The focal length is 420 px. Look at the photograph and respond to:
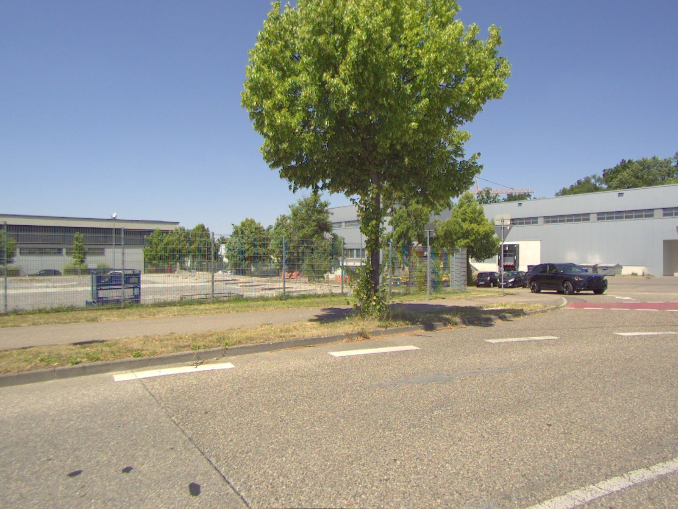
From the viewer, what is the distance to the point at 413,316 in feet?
28.0

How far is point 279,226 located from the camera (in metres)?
40.3

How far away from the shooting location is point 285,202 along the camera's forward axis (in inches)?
1618

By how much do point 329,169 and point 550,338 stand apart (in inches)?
204

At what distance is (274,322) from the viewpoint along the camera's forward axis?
8191 mm

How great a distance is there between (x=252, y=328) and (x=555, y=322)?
6428 mm

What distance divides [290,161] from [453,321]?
4.69m

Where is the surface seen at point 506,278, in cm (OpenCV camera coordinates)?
(1549, 210, 3945)

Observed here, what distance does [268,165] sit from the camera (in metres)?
8.10

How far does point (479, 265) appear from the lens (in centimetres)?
7548

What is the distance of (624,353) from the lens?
6566 mm

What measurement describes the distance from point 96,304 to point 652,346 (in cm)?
1199

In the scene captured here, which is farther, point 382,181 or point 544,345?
point 382,181

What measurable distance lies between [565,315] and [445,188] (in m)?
4.31

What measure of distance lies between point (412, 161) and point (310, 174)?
2357mm

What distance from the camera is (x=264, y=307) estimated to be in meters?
11.1

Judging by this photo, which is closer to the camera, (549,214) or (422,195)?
(422,195)

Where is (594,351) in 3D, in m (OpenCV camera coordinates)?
(3.93, 1.44, 6.61)

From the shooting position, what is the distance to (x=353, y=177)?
10.1 meters

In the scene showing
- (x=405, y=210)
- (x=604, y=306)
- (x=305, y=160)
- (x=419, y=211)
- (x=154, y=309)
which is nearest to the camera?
(x=305, y=160)

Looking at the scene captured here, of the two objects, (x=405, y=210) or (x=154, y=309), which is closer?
(x=154, y=309)

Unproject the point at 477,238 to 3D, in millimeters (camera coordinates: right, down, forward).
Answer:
(14250, -1597, 43929)

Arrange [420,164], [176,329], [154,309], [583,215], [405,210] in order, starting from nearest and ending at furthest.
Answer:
[176,329]
[420,164]
[154,309]
[405,210]
[583,215]
